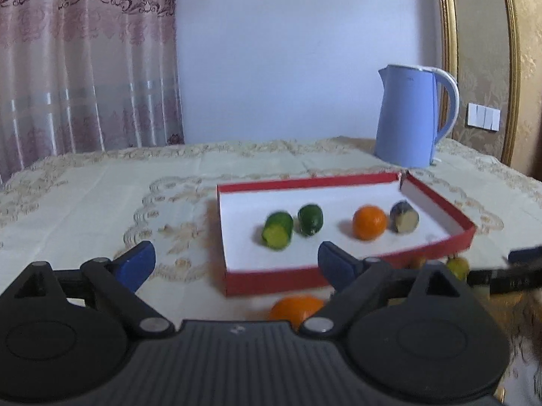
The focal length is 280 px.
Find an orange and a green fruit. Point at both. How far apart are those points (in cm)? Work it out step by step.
Orange: pixel (369, 222), depth ≈ 29.6 cm
Green fruit: pixel (311, 214), depth ≈ 31.9 cm
Gap across the image ≈ 6.7 cm
Depth gap = 31.9 - 29.6 = 2.3 cm
Straight-line distance = √(gap across the image² + depth gap²) = √(6.7² + 2.3²) = 7.1 cm
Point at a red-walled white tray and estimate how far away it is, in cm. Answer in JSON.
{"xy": [442, 224], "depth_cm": 31.6}
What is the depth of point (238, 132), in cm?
134.1
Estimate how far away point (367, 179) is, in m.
0.416
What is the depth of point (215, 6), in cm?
114.6
